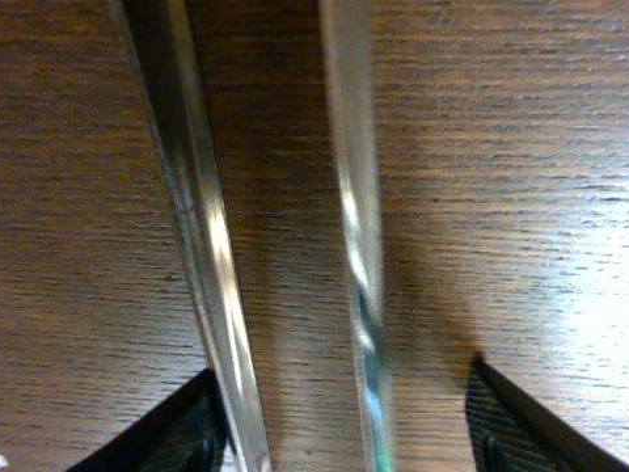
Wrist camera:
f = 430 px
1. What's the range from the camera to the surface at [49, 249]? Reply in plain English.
The camera sees the surface at [49, 249] at a depth of 3.2 inches.
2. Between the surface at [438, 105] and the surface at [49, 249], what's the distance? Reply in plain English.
Measured point to point, the surface at [438, 105] and the surface at [49, 249] are 2.9 inches apart.
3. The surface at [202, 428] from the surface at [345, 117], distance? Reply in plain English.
The estimated distance from the surface at [345, 117] to the surface at [202, 428] is 2.4 inches.
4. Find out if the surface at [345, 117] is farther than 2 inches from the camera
Yes.
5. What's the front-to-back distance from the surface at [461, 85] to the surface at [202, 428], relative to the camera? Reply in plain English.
The surface at [202, 428] sits deeper in the scene than the surface at [461, 85], by 0.8 inches.
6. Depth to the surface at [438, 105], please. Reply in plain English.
In camera coordinates, the surface at [438, 105] has a depth of 2.5 inches.
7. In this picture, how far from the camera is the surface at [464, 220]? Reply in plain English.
The depth of the surface at [464, 220] is 2.9 inches.
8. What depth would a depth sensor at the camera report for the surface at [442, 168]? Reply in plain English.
The image puts the surface at [442, 168] at a depth of 2.7 inches.
